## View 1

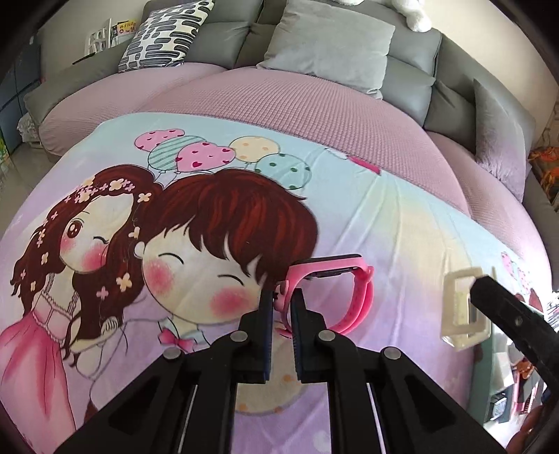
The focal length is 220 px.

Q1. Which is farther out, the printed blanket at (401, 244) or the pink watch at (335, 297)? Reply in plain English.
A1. I think the printed blanket.

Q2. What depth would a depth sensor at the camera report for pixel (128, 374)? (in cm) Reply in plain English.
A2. 9.3cm or so.

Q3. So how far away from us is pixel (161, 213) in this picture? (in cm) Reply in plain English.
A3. About 15.7cm from the camera.

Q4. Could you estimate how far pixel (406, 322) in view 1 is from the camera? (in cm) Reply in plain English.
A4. It's 14.3cm away.

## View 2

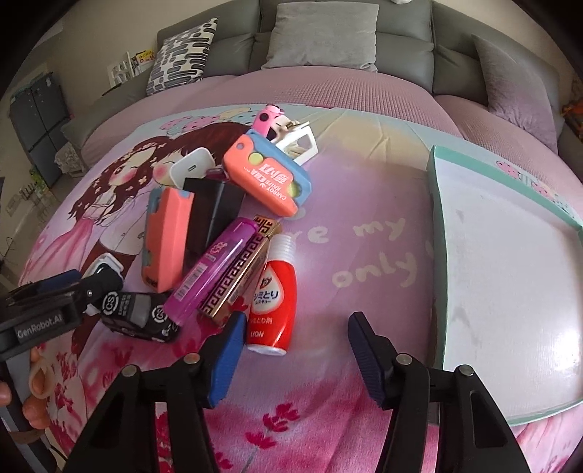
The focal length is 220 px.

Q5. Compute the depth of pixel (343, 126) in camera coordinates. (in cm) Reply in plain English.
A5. The camera is 25.2cm from pixel (343, 126).

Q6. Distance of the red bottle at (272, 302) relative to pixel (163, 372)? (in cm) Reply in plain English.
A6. I'd say 6.5cm.

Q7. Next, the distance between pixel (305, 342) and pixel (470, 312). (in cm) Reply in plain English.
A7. Somewhere around 11.3cm.

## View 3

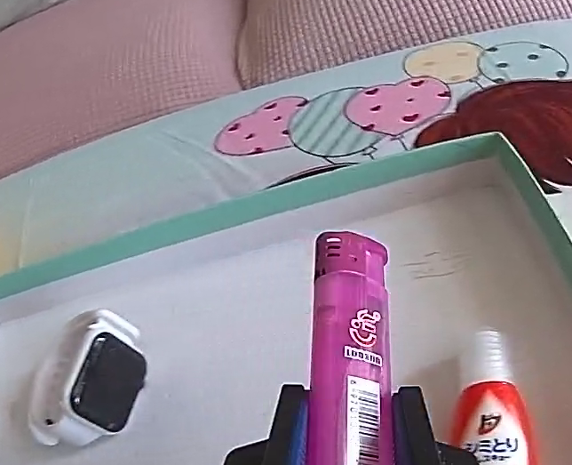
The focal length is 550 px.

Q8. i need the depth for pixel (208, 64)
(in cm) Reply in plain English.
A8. Approximately 49.1cm.

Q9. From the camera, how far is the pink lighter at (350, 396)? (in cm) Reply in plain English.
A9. 11.1cm, roughly.

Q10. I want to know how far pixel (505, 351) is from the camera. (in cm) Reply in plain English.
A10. Close to 17.4cm.

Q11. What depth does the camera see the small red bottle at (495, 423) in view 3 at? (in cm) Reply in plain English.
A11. 15.4cm, roughly.

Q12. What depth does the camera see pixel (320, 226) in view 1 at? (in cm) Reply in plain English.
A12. 18.0cm from the camera.

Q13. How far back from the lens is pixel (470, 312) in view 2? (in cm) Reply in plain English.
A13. Around 11.4cm.

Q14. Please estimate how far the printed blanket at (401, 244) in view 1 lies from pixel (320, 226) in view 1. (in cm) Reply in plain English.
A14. Around 8.6cm.

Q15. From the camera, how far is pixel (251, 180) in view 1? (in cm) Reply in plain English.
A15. 19.3cm.

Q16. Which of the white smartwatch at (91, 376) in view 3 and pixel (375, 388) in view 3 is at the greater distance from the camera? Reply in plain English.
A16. The white smartwatch at (91, 376) in view 3, it's more distant.

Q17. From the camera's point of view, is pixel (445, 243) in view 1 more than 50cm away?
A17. no

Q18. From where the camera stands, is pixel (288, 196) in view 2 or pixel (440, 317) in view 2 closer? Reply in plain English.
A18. Pixel (440, 317) in view 2 is nearer.

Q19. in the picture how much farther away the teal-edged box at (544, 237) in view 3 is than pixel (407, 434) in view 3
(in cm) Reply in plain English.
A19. That's about 10.7cm.

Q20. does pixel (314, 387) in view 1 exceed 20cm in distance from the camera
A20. no

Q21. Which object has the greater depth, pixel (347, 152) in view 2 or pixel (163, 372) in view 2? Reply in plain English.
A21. Probably pixel (347, 152) in view 2.

